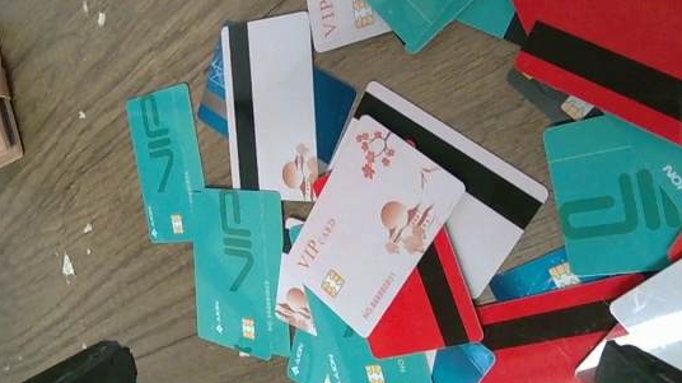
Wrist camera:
[request] Switching this landscape shot to portrait by rotating it 90 degrees to the left, is the teal plastic credit card @ (x=622, y=224) below or above the blue card @ (x=461, y=365)?
[reply] above
[request] If you stood behind the camera looking the way it points, which hand would be on the side of the teal plastic credit card @ (x=622, y=224): right or left?
[reply] right
[request] Trimming the picture strip by strip from its top, does the teal plastic credit card @ (x=622, y=224) survive longer than the blue card @ (x=461, y=365)?
[reply] no
